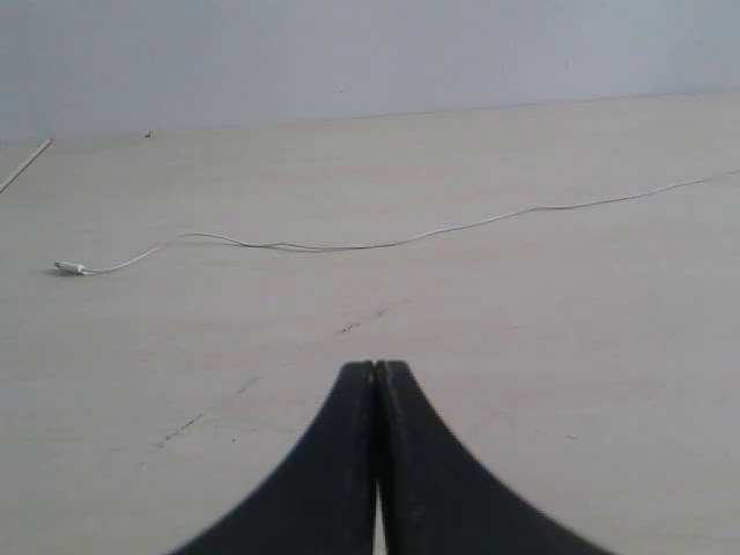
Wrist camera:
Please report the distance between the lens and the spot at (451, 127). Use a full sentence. Relative to the camera, the spot at (451, 127) sits at a depth of 62.5 cm.
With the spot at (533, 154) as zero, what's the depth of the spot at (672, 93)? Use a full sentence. Subtracting the depth of the spot at (533, 154) from that of the spot at (672, 93) gives 9.5 cm.
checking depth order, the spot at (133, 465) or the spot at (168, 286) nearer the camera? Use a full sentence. Checking the spot at (133, 465) against the spot at (168, 286), the one with less depth is the spot at (133, 465).
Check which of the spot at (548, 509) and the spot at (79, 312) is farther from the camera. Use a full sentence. Comparing how far the spot at (548, 509) and the spot at (79, 312) are from the camera, the farther is the spot at (79, 312).
